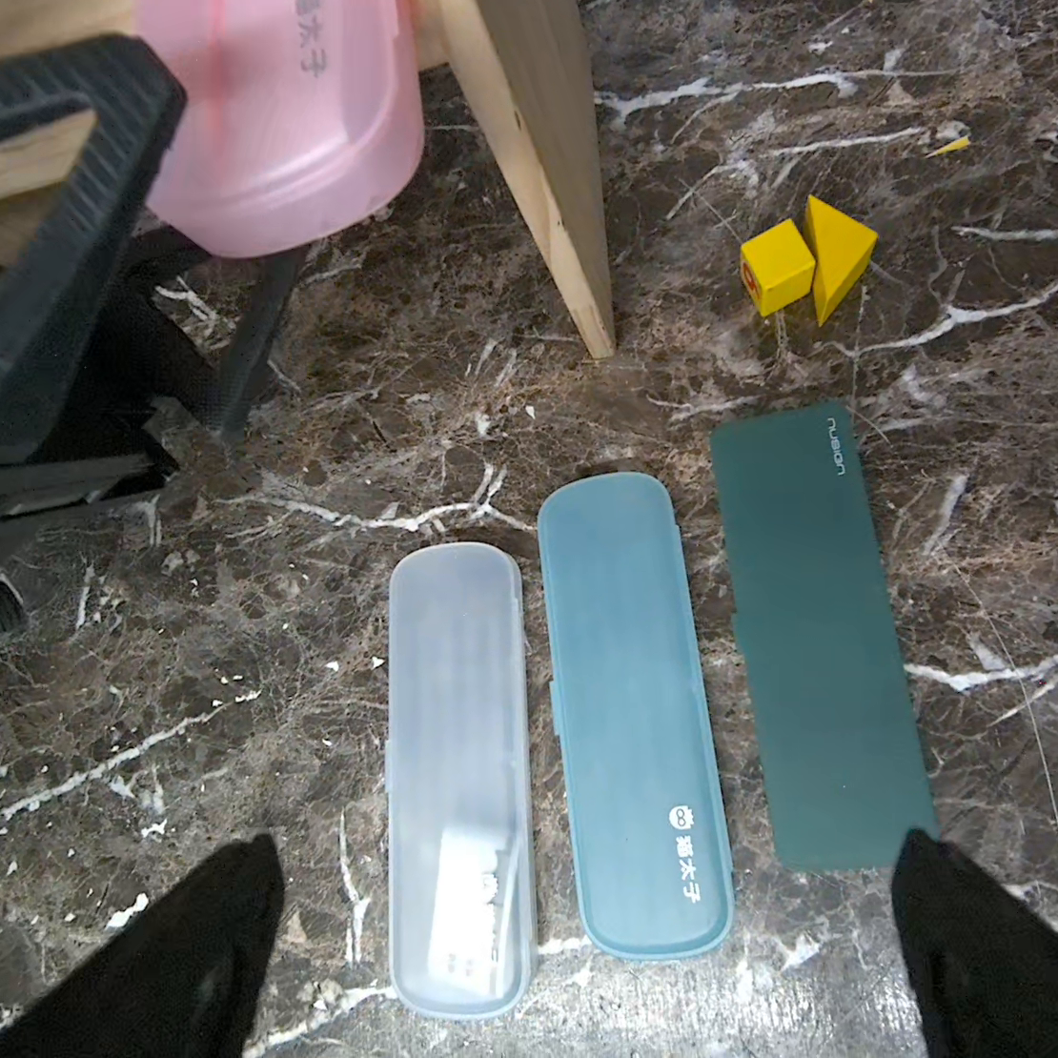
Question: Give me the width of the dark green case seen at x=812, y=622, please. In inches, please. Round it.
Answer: About 3 in.

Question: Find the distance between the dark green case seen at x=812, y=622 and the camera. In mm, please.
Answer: That's 302 mm.

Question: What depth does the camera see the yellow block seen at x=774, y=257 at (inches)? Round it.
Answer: Its depth is about 13 in.

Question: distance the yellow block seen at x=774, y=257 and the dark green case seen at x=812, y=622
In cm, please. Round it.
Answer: Around 18 cm.

